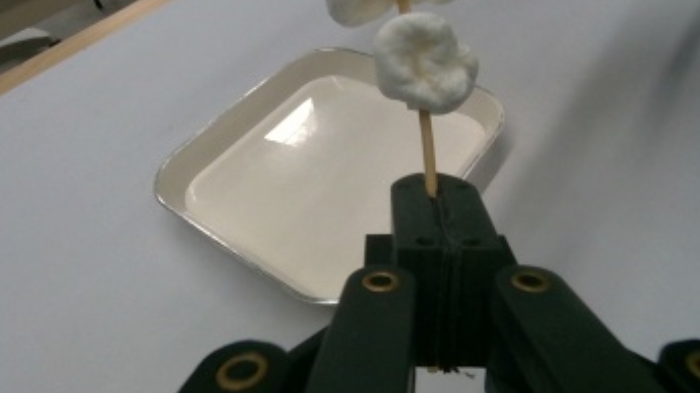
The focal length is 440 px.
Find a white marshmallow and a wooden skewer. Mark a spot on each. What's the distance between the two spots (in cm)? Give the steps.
White marshmallow: at (424, 64), depth ≈ 9.7 cm
Wooden skewer: at (430, 180), depth ≈ 11.2 cm
Difference across the image ≈ 2.5 cm
Depth difference = 11.2 − 9.7 = 1.5 cm
Straight-line distance = √(difference across the image² + depth difference²) = √(2.5² + 1.5²) = 2.9 cm
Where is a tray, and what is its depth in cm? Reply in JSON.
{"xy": [277, 180], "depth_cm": 24.6}
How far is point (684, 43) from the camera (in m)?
0.28
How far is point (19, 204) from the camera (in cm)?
26.5
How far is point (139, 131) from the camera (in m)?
0.30
